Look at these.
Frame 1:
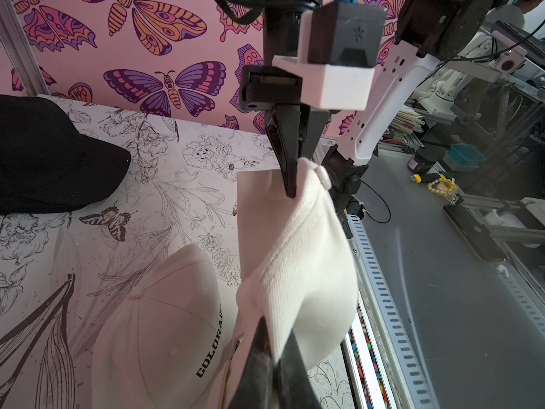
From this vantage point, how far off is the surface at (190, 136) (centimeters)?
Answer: approx. 63.0 centimetres
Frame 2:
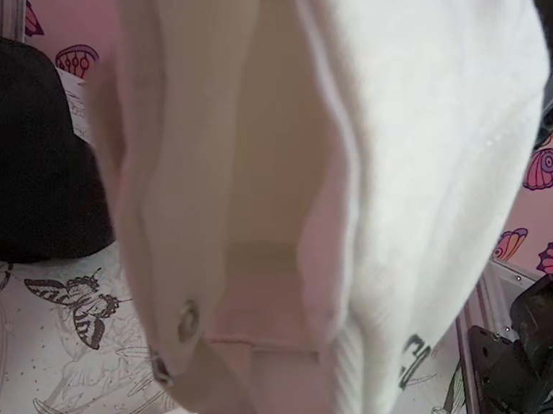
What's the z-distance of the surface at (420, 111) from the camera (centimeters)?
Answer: approx. 6.3 centimetres
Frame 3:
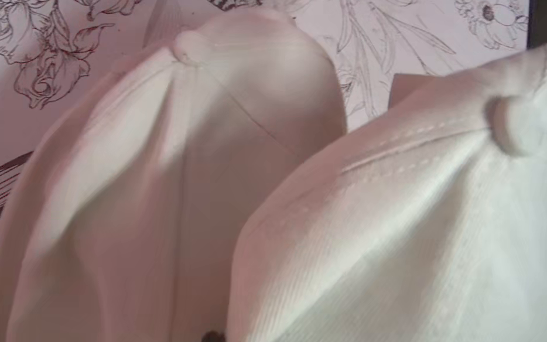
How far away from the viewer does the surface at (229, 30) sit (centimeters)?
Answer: approx. 15.5 centimetres
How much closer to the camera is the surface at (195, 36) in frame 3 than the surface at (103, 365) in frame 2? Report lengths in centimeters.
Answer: 27.3 centimetres
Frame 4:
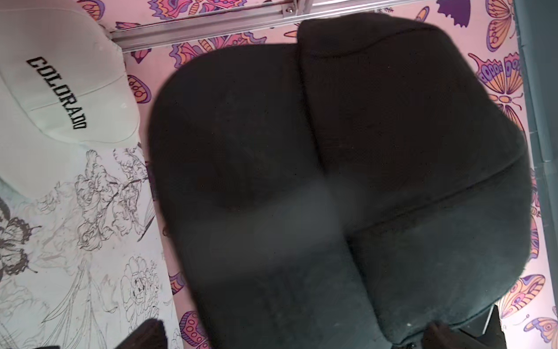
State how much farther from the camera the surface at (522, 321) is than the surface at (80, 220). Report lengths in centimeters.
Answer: approx. 33.4 centimetres
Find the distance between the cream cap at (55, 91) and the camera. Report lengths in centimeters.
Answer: approx. 31.8 centimetres
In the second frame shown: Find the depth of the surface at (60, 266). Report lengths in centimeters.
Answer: approx. 48.5 centimetres
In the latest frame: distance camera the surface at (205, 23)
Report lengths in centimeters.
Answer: approx. 65.0 centimetres
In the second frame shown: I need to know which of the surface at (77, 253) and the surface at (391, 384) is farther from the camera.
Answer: the surface at (77, 253)
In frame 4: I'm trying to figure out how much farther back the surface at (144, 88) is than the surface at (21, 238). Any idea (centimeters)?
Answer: approx. 37.2 centimetres
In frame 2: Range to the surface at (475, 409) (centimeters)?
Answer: approx. 50.8 centimetres
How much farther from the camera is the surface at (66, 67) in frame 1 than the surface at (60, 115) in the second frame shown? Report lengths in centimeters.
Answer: 9.6 centimetres
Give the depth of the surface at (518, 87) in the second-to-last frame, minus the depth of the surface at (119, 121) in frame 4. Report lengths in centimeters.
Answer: -27.6 centimetres
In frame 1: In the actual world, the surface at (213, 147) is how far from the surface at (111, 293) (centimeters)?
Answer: approx. 39.4 centimetres
